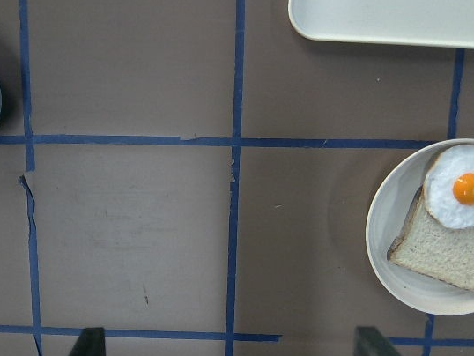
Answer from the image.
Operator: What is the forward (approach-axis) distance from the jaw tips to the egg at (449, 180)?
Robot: 0.287 meters
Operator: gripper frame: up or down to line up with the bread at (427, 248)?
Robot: Down
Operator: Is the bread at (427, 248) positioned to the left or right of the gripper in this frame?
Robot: Right
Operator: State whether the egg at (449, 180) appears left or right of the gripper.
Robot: Right
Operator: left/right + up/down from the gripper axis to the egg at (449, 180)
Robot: Right by 0.260 meters, up by 0.037 meters
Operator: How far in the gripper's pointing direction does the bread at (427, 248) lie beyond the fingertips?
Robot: 0.299 meters
